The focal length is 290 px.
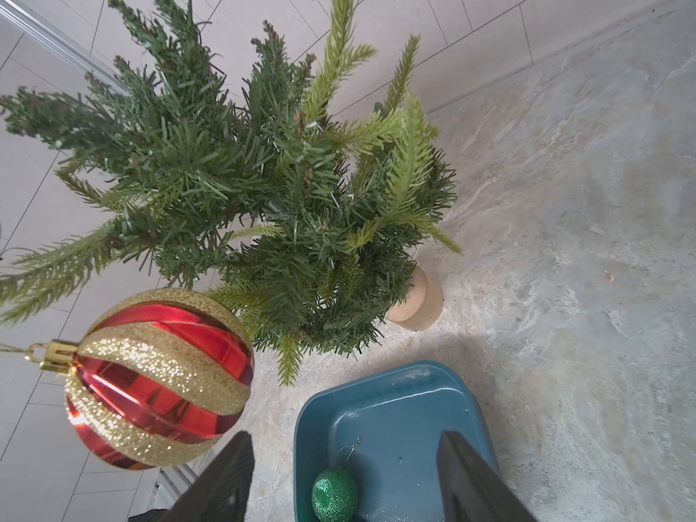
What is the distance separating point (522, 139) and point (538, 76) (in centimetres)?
9.7

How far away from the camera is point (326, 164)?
0.18 metres

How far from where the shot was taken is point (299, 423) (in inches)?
15.57

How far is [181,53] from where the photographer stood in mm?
179

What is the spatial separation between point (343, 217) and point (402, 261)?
0.215ft

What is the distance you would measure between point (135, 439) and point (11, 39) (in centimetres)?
86.8

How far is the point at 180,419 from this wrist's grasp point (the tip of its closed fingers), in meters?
0.09

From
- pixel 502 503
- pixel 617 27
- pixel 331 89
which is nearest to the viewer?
pixel 502 503

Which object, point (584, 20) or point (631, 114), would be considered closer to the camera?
point (631, 114)

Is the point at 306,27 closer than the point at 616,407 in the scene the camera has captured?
No

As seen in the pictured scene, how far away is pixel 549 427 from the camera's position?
27.5cm

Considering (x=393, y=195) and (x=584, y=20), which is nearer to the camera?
(x=393, y=195)

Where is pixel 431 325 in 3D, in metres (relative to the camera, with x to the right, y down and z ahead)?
(0.113, 0.083, 0.394)

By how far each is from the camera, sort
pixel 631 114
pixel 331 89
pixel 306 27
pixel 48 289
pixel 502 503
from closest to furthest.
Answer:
pixel 502 503, pixel 48 289, pixel 331 89, pixel 631 114, pixel 306 27

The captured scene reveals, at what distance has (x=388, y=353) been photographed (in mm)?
422

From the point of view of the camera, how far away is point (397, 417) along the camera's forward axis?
1.224ft

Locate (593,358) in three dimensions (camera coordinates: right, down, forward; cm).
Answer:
(23.2, 8.6, 27.5)

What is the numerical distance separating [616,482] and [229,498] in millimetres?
323

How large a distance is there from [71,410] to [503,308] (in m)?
0.38

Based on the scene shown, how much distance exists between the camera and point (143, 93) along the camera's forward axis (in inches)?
7.77

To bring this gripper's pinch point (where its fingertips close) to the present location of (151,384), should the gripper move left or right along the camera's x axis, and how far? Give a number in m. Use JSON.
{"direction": "left", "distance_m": 0.087}

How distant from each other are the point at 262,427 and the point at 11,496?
1.700 feet

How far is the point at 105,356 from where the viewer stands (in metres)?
0.12

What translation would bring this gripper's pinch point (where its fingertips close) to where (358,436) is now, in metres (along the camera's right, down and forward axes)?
(0.015, 0.175, 0.307)

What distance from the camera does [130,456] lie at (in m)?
0.12

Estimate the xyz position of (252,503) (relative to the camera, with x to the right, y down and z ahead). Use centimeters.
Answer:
(-16.4, 39.0, 48.1)

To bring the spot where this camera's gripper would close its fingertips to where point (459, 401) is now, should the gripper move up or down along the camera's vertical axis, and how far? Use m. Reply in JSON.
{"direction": "down", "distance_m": 0.097}
